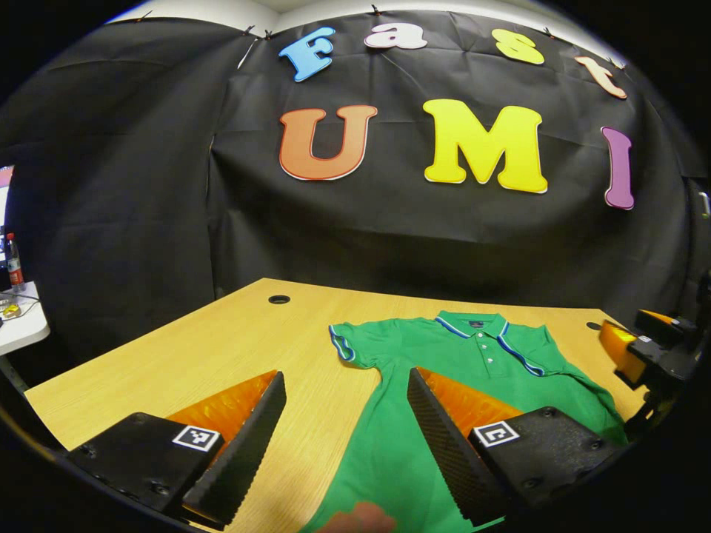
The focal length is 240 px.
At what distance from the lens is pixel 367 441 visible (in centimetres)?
16.8

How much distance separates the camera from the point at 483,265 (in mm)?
530

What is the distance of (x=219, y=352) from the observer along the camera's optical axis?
0.302 metres

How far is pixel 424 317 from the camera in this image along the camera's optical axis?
0.463m

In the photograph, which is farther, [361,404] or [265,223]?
[265,223]

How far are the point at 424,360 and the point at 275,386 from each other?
0.262 m

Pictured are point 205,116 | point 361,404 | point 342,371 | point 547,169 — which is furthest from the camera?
point 205,116

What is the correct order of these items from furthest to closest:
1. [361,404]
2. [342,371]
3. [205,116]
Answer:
[205,116] → [342,371] → [361,404]

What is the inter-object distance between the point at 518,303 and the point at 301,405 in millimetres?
590

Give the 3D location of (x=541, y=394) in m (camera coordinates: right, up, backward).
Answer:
(0.245, -0.194, -0.196)

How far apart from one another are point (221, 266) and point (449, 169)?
79.8 centimetres

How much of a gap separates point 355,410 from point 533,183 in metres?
0.650

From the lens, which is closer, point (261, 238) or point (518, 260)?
point (518, 260)

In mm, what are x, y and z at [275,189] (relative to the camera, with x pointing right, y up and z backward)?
(-237, 258, -636)

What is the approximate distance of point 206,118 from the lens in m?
0.575

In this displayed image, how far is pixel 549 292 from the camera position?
48.3cm

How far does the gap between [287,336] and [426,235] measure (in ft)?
1.335

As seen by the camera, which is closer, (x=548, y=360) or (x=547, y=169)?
(x=548, y=360)

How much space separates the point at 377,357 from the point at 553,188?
24.19 inches

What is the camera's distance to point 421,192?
0.546 m

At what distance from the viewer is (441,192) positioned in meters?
0.531

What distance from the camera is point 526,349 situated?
30.9 centimetres

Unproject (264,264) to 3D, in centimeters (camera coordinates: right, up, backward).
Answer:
(-29.9, 0.7, -73.6)
